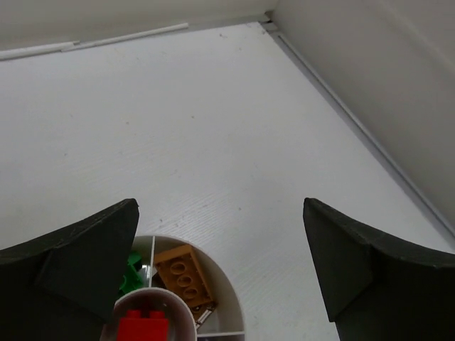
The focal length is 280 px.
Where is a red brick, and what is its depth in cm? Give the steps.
Position in the image: (142, 327)
Endpoints: (118, 325), (168, 325)
Size in the image = 168 - 118 = 50 px
Real size: about 3.2 cm
Distance = focal length * real size / size in the image = 280 * 3.2 / 50 = 17.9 cm
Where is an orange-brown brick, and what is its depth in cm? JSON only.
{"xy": [183, 274], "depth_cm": 23.1}
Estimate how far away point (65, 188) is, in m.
0.310
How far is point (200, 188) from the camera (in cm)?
36.1
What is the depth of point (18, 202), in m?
0.289
